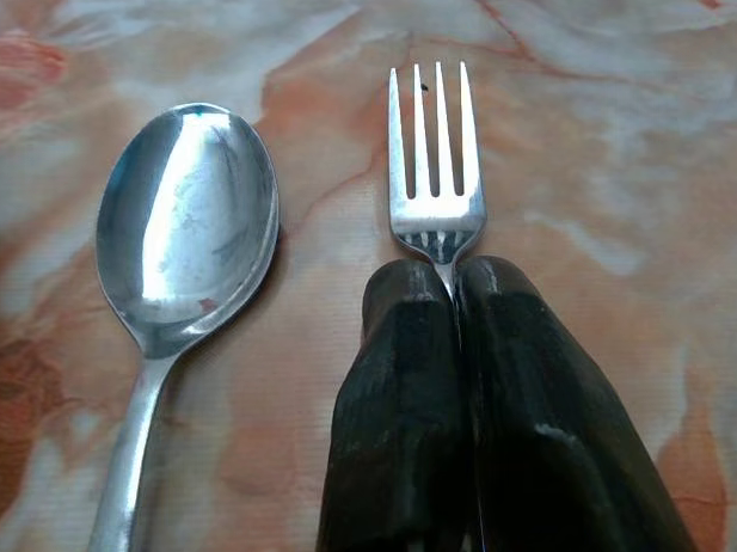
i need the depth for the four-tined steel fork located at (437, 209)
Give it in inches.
4.8 in.
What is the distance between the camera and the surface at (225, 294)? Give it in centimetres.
10.1 cm.
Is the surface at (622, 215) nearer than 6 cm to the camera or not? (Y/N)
N.
